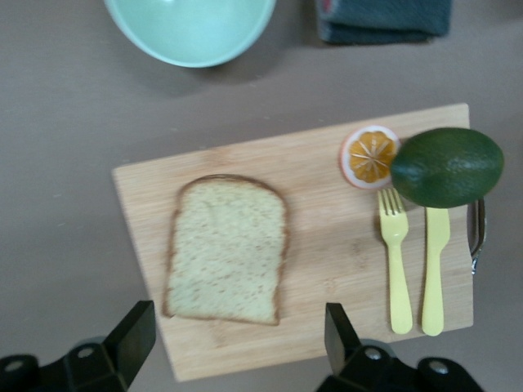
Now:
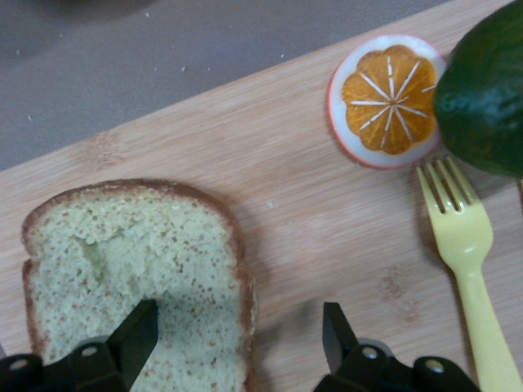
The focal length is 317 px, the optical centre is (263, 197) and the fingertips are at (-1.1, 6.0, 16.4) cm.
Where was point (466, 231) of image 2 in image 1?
[396, 225]
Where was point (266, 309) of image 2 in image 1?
[291, 252]
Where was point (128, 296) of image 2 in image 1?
[226, 235]
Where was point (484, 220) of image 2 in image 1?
[405, 221]
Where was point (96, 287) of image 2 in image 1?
[210, 229]
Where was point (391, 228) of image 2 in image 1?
[361, 219]
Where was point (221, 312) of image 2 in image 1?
[272, 249]
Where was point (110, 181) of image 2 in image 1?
[226, 175]
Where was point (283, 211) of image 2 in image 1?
[309, 202]
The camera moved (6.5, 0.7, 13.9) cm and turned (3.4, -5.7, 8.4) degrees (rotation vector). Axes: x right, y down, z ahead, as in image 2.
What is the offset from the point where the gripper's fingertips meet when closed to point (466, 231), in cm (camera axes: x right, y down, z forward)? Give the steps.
In image 1: (396, 225)
Lens distortion: small
With the camera's turn undone = (396, 225) rotated by (-3.4, 5.7, -8.4) degrees = (440, 223)
Disparity in x = 440 − 466 = -26 px
Pixels from centre = 440 − 263 = 177 px
Depth = (focal length × move right − pixels from centre × move ahead) ÷ disparity = (317 × 6.5 − 177 × 13.9) ÷ (-26) = (2060.5 − 2460.3) ÷ (-26) = -399.8 ÷ (-26) = 15.4 cm
Right of the camera = (x − centre x) × depth ÷ focal length = (466 − 263) × 15.4 ÷ 317 = 9.9 cm
Down from the camera = (y − centre y) × depth ÷ focal length = (231 − 197) × 15.4 ÷ 317 = 1.7 cm
From the fingertips = (right, down, depth) − fingertips = (9.9, 1.7, 15.4) − (-1.1, 6.0, 16.4) = (11.0, -4.3, -1.0) cm
Is that point where the fingertips would close? no
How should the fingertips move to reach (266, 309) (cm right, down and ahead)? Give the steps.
In image 1: (291, 252)
Lens distortion: small
With the camera's turn undone = (291, 252) rotated by (-3.4, 5.7, -8.4) degrees = (333, 265)
Disparity in x = 333 − 266 = 67 px
Pixels from centre = 333 − 263 = 70 px
Depth = (focal length × move right − pixels from centre × move ahead) ÷ disparity = (317 × 6.5 − 70 × 13.9) ÷ 67 = (2060.5 − 973) ÷ 67 = 1087.5 ÷ 67 = 16.2 cm
Right of the camera = (x − centre x) × depth ÷ focal length = (266 − 263) × 16.2 ÷ 317 = 0.2 cm
Down from the camera = (y − centre y) × depth ÷ focal length = (309 − 197) × 16.2 ÷ 317 = 5.7 cm
From the fingertips = (right, down, depth) − fingertips = (0.2, 5.7, 16.2) − (-1.1, 6.0, 16.4) = (1.3, -0.3, -0.2) cm
Is that point where the fingertips would close? yes
